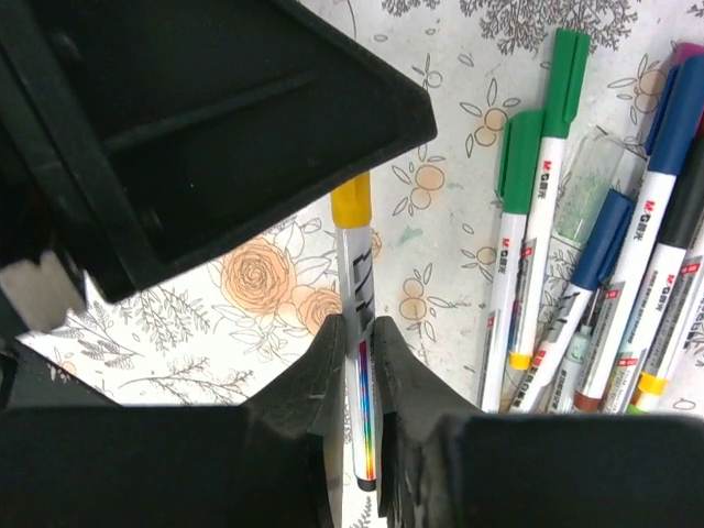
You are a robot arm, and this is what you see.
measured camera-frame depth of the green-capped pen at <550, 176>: 0.190m
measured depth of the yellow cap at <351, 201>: 0.123m
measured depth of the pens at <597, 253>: 0.190m
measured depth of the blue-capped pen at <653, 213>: 0.173m
